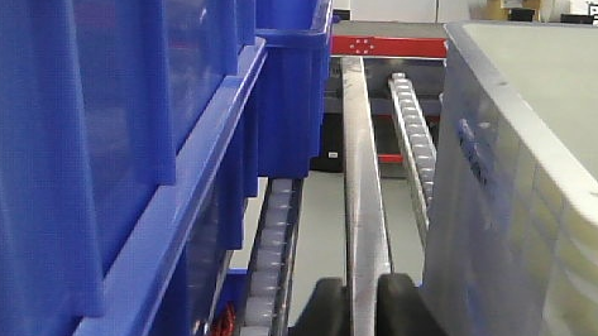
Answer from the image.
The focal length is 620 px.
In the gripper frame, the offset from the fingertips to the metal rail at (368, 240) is 11 mm right, 176 mm down and 350 mm forward.
